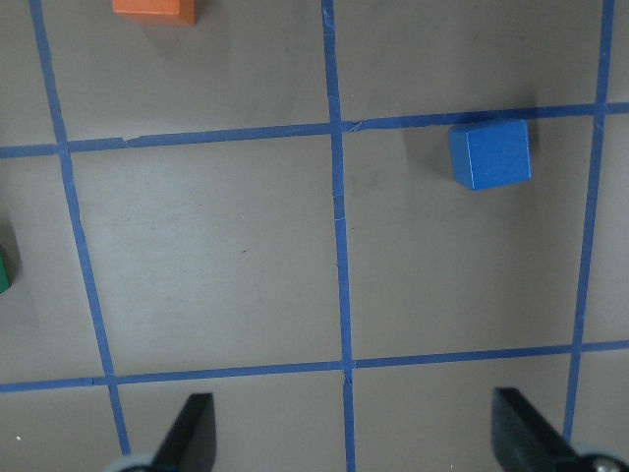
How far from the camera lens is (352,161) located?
0.416 metres

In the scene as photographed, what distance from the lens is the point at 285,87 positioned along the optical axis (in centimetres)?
39.7

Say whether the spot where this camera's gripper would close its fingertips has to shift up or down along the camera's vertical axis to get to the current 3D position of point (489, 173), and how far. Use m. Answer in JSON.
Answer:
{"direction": "up", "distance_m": 0.108}

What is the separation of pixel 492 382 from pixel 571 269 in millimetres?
140

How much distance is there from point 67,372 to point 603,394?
565 mm

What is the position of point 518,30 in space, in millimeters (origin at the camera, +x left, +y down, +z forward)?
(-172, -175, 388)

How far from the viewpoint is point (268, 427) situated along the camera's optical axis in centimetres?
49.0

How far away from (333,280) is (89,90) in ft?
0.909

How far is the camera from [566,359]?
0.474 meters

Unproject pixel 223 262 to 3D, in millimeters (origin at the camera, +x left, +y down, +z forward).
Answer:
(89, 25, 440)

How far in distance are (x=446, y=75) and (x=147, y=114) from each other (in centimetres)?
26.3

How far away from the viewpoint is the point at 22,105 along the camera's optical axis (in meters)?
0.398

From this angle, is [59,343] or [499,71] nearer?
[499,71]

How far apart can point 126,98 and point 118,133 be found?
0.102 feet

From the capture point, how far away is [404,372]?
47.5 centimetres

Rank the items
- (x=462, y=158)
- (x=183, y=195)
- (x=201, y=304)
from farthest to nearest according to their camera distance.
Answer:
(x=201, y=304)
(x=183, y=195)
(x=462, y=158)

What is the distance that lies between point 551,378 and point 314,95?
1.237 feet

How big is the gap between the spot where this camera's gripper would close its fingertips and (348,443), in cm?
37.8

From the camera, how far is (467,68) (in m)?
0.396

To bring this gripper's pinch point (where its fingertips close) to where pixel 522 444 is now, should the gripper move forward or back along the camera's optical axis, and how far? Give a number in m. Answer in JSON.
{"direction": "back", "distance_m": 0.037}

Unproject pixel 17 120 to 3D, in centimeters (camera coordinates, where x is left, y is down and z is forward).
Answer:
(26.4, -10.2, 40.1)

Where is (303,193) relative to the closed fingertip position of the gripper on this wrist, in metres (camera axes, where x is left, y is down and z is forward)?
(0.024, -0.097, 0.263)

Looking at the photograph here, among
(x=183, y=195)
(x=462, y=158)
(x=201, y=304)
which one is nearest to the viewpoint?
(x=462, y=158)

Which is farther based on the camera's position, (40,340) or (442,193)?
(40,340)

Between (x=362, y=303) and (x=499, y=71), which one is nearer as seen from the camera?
(x=499, y=71)

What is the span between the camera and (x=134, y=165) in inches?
16.28

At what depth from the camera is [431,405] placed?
0.486m
